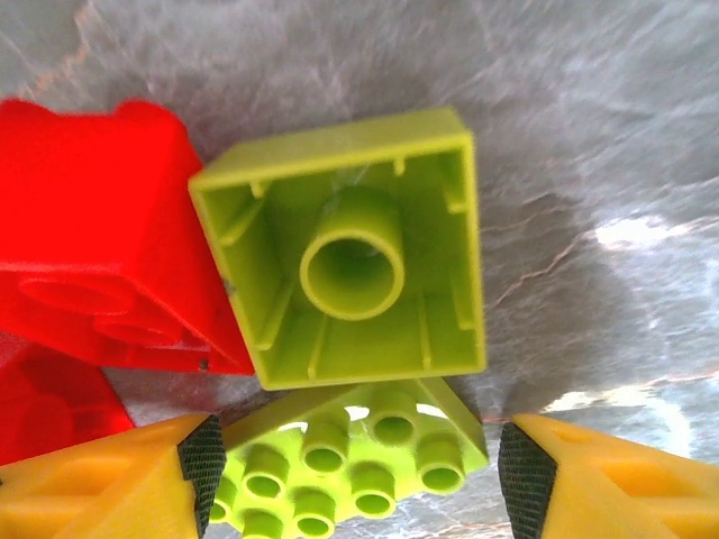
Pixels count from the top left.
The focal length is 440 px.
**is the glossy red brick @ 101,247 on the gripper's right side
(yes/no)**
No

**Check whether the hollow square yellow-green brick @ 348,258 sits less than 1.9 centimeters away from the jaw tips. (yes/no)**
No

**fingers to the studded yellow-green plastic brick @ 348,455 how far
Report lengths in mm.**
~6 millimeters

